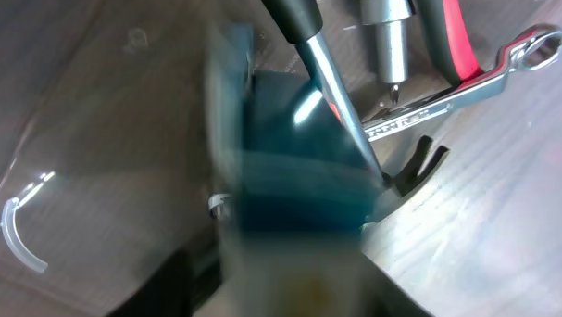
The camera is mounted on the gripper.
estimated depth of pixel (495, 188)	17.1 cm.
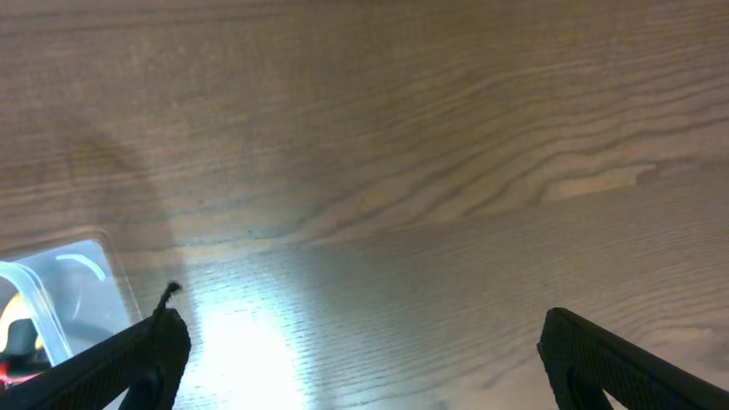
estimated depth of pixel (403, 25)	30.6 cm.
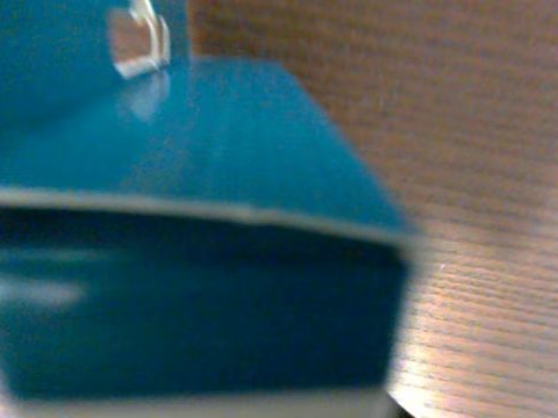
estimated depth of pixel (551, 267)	10.7 cm.
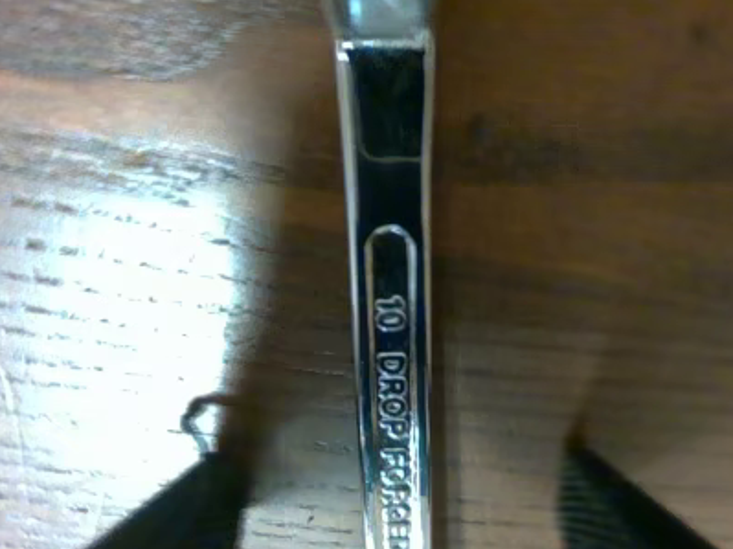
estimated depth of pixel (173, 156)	7.8 cm.
